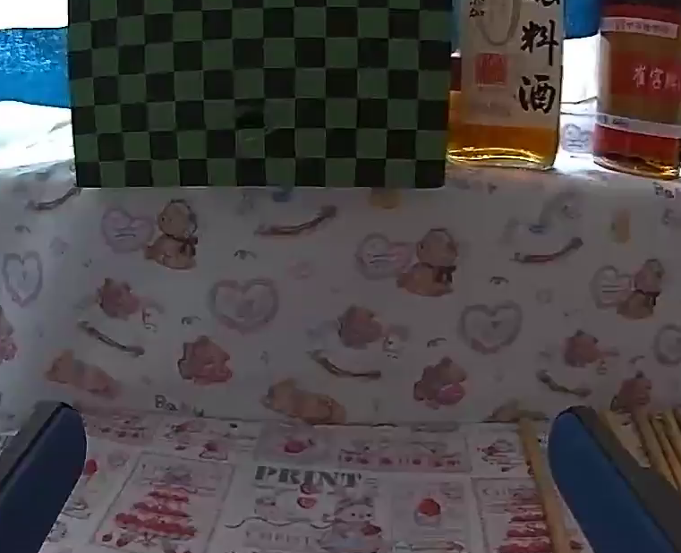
further back: the spot at 644,290 or the spot at 181,56:
the spot at 644,290
the spot at 619,160 depth value:
12 inches
closest between the spot at 294,84 and the spot at 254,208:
the spot at 294,84
distance between the spot at 668,60 and the spot at 644,290:
5 inches
the spot at 668,60 depth from viewpoint:
10 inches
straight-line distance the spot at 294,84 to the spot at 254,208:
3 inches
the spot at 225,170 depth from viewpoint:
9 inches
